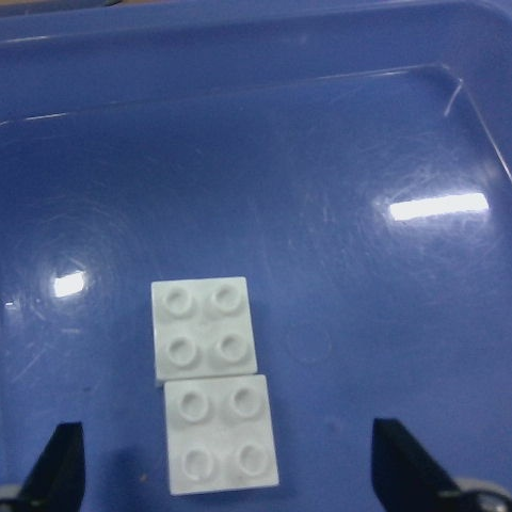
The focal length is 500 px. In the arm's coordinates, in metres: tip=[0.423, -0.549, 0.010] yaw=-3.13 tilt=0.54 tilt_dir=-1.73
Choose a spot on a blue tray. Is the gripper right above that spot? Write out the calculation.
Blue tray: pixel (128, 148)
Where the gripper would land: (225, 434)
Error right in the picture ≈ -0.035 m
Error up in the picture ≈ 0.112 m
Picture right, in the arm's axes = (cos(yaw), sin(yaw)) = (cos(-3.13), sin(-3.13)) = (-1.000, -0.012)
Picture up, in the arm's axes = (-sin(yaw), cos(yaw)) = (0.012, -1.000)
Move = error right × picture right + error up × picture up = -0.035 × (-1.000, -0.012) + 0.112 × (0.012, -1.000) = (0.036, -0.112) m
Target = tip + move = (0.423, -0.549) + (0.036, -0.112) = (0.459, -0.661) m
Length of the move = √(0.036² + (-0.112)²) = 0.118 m
Lined up (within 0.02 m)? 0.118 ≥ 0.02, so no
